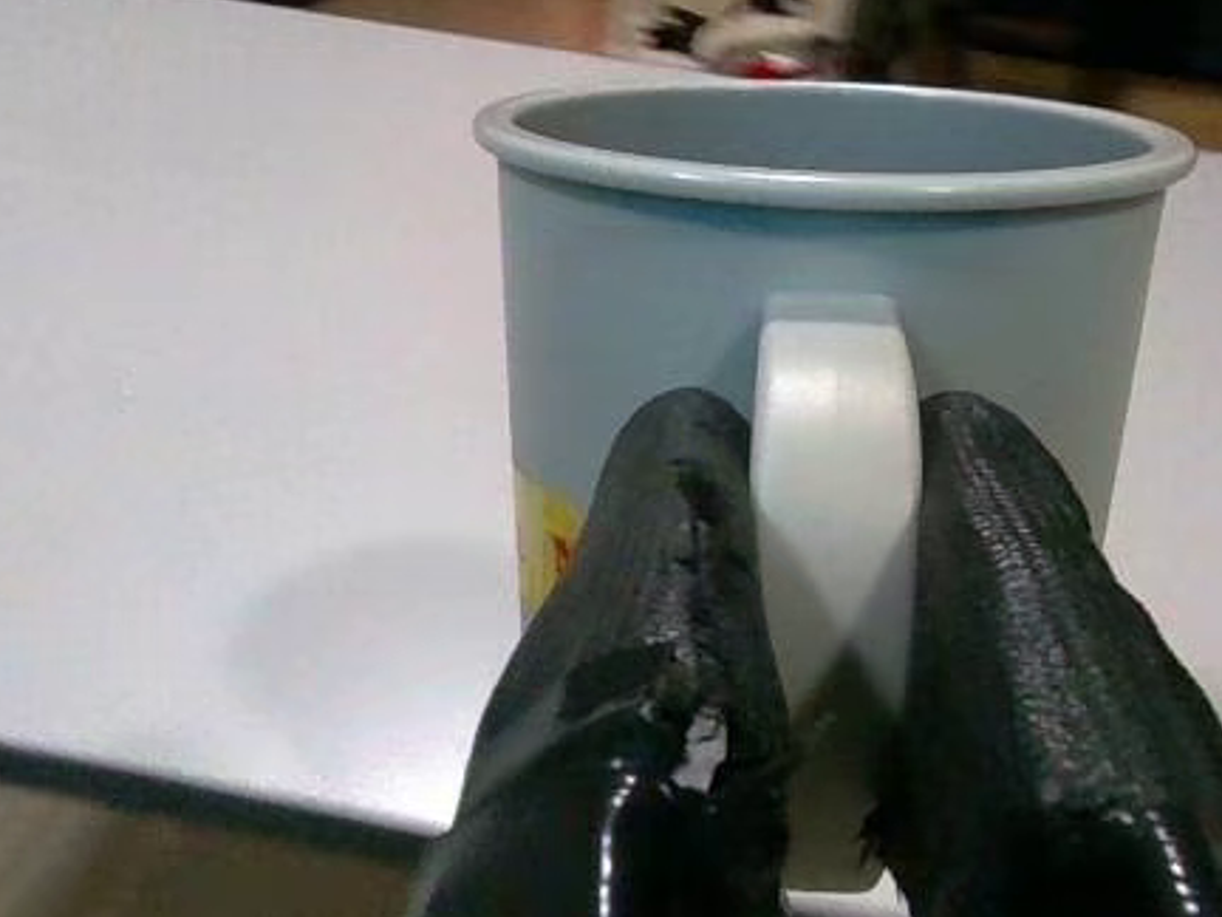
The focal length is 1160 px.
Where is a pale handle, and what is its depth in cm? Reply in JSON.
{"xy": [833, 454], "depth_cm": 7.9}
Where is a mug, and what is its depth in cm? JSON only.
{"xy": [827, 256], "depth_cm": 10.1}
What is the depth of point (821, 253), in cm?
10.1
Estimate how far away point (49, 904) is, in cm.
86.2
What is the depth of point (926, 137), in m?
0.170
